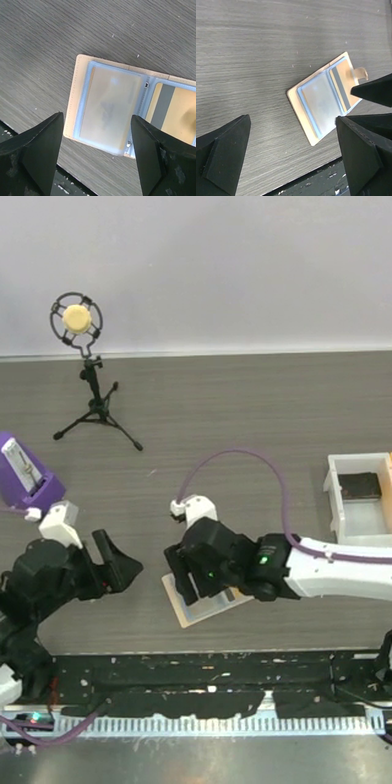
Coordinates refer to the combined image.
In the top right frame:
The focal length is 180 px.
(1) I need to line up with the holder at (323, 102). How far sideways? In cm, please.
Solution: right 4.9 centimetres
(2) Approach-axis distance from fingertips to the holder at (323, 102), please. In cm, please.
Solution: 10.2 centimetres
